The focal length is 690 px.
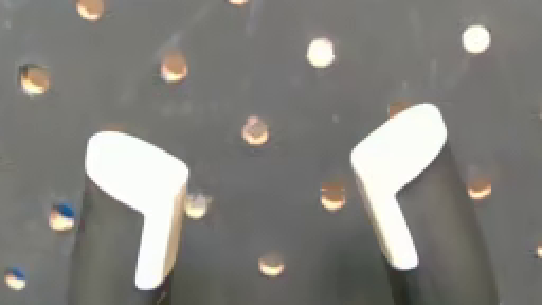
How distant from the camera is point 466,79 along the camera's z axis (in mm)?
119

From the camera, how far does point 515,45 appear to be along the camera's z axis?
11.7 cm

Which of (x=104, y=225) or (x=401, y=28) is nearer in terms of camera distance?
(x=104, y=225)

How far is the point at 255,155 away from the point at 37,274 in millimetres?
51

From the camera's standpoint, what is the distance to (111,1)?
119 millimetres

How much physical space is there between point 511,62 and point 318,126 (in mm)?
35

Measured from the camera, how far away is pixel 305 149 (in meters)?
0.125

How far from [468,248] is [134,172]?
4.2cm

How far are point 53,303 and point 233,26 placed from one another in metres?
0.068

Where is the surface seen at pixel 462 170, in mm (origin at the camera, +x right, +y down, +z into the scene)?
(35, 3, 125)

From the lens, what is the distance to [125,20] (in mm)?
120

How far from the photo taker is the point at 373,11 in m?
0.116

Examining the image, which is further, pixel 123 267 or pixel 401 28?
pixel 401 28

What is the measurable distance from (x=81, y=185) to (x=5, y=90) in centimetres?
2.2

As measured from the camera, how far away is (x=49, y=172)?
0.426 feet

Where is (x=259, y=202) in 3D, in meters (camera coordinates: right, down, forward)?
(-0.002, 0.009, 0.129)

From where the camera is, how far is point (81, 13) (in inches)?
4.71

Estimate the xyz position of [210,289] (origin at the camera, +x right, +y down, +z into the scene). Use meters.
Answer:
(-0.012, 0.027, 0.135)

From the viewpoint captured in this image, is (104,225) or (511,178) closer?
(104,225)

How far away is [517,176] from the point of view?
0.408ft
